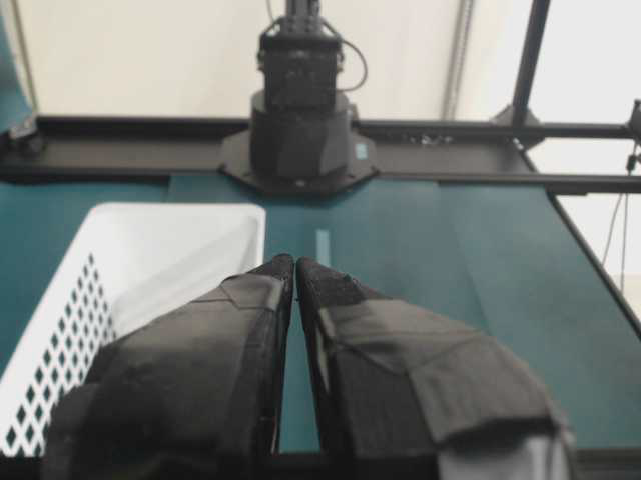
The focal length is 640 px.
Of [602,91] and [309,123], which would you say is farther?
[602,91]

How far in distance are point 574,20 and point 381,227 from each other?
3.257ft

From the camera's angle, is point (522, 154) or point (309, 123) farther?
point (522, 154)

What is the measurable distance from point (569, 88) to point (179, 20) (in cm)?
92.4

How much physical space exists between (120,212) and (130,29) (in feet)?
3.43

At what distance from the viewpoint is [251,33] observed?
4.655ft

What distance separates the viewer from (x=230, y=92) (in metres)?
1.50

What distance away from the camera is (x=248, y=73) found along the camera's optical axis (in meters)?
1.47

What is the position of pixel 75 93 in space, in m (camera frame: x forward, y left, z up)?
(1.508, 0.554, 0.338)

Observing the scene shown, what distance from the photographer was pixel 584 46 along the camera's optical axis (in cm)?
146.7

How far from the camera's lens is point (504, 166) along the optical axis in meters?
0.89

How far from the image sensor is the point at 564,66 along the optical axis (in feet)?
4.90

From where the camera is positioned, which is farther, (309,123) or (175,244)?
(309,123)

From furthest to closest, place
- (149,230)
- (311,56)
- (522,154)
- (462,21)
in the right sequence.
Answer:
(462,21) > (522,154) > (311,56) > (149,230)

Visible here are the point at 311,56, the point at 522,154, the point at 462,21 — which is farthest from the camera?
the point at 462,21

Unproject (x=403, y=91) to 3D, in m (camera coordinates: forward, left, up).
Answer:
(1.508, -0.223, 0.342)

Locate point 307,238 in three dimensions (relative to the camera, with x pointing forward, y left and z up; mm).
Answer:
(712, 1, -3)

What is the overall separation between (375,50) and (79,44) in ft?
2.21

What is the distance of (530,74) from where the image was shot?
92.9cm

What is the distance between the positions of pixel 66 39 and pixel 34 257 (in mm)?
928

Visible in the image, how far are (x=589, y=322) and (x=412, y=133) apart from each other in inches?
18.35

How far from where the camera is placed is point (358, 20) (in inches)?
56.49

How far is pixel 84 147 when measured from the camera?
932mm
